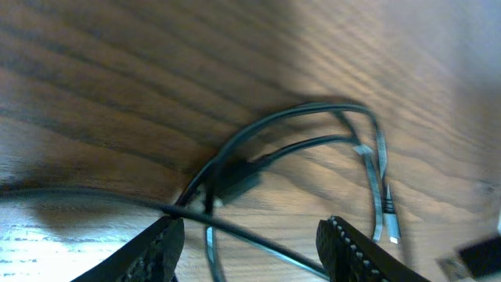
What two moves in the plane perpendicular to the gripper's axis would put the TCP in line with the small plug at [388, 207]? right by 10.7 centimetres / down by 6.2 centimetres
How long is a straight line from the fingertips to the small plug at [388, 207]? 15.0 centimetres
